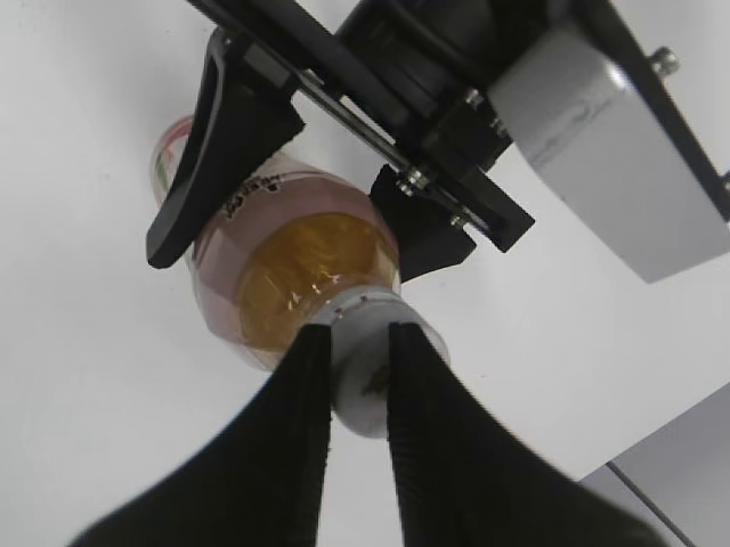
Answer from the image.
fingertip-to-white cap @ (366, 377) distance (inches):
0.3
